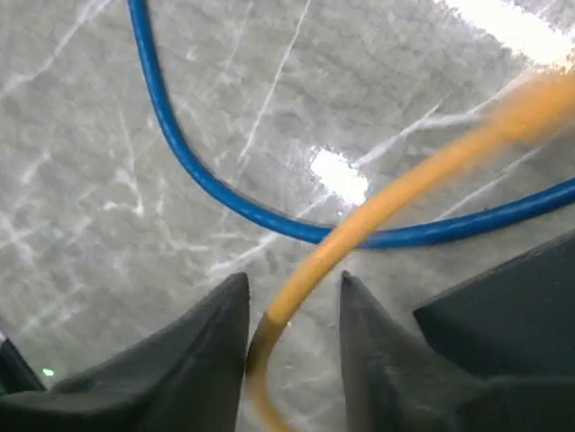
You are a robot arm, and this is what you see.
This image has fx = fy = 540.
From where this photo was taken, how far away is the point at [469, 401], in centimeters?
3.5 cm
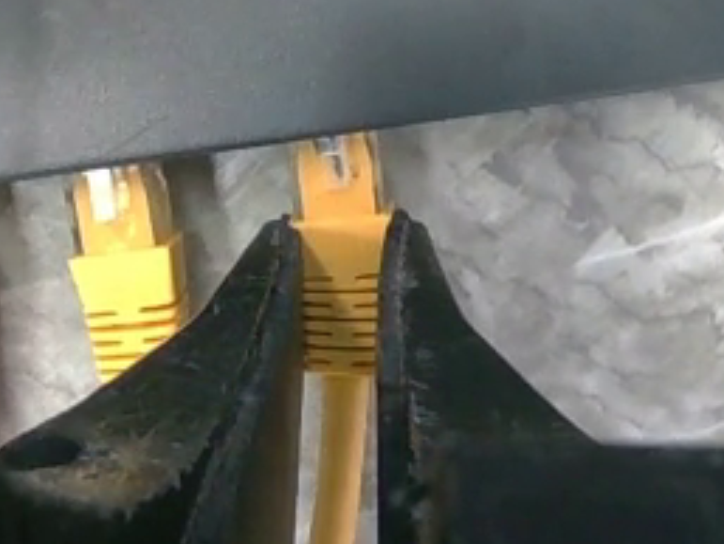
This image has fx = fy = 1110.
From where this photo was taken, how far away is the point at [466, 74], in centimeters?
12.6 cm
